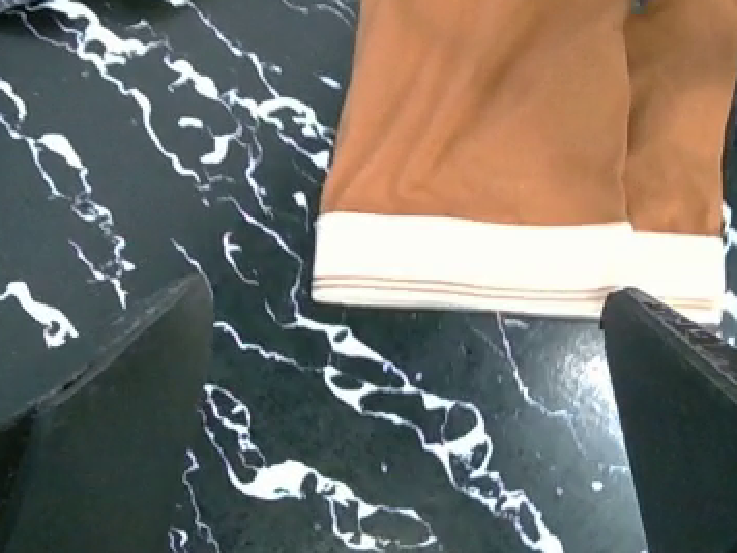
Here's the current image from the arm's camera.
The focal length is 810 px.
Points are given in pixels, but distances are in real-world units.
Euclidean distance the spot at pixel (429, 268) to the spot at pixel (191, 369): 7.9 inches
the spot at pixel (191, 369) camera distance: 5.6 inches
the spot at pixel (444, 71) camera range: 13.5 inches
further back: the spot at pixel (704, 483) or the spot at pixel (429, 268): The spot at pixel (429, 268)
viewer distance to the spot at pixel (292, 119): 14.9 inches
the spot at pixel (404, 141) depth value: 13.2 inches
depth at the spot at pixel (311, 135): 14.8 inches
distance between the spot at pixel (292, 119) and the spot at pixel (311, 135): 0.5 inches
